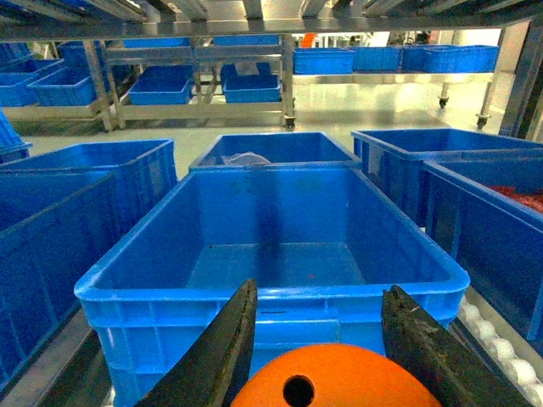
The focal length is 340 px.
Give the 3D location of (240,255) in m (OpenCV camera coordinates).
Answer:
(-0.073, 0.088, 0.675)

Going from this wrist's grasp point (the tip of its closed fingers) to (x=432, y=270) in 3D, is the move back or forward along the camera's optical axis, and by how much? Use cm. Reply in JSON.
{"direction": "forward", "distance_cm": 22.5}

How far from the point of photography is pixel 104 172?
0.72m

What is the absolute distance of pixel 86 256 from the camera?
0.58 metres

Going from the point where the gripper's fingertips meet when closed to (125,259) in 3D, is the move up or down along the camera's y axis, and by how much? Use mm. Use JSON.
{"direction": "down", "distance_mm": 28}

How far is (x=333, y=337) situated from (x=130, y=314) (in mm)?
166

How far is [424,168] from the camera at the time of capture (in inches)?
27.26

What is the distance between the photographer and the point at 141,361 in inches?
11.78

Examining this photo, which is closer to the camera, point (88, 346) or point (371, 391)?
point (371, 391)

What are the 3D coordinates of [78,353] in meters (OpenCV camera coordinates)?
(-0.250, 0.179, 0.425)

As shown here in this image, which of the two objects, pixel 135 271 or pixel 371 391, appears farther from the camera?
pixel 135 271

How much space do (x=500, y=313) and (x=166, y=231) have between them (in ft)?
1.67

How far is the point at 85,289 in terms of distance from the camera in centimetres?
27.8

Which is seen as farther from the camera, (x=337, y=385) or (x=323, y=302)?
(x=323, y=302)

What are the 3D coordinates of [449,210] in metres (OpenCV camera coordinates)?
(0.316, -0.001, 0.624)

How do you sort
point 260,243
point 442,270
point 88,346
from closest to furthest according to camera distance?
1. point 442,270
2. point 88,346
3. point 260,243

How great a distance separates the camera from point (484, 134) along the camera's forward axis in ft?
3.17

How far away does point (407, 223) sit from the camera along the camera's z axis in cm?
39.8

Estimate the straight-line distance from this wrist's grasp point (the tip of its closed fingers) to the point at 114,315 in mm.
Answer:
235

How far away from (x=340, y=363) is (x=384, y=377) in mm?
10

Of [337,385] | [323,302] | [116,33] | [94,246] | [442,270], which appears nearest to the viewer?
[337,385]

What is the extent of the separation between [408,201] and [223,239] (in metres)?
0.41

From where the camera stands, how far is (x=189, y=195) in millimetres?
615

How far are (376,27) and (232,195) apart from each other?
24.37 inches

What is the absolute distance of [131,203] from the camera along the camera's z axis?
77.2cm

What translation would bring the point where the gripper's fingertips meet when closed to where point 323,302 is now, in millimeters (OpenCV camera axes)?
(27, 49, 168)

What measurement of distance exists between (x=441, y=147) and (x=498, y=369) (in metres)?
0.87
